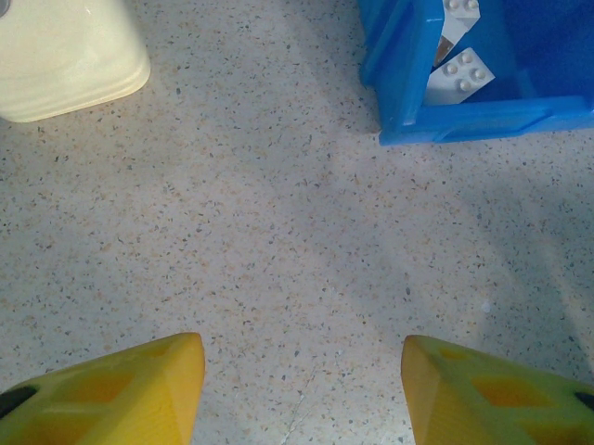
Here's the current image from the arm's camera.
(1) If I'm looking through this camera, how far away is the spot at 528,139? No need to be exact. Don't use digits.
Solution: thirty centimetres
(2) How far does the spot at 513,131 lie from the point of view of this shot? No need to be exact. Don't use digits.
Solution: twenty-seven centimetres
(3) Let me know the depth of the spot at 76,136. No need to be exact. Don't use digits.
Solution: twenty-six centimetres
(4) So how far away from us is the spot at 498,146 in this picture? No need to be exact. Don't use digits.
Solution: thirty centimetres
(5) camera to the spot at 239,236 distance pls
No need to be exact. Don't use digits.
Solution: twenty-seven centimetres
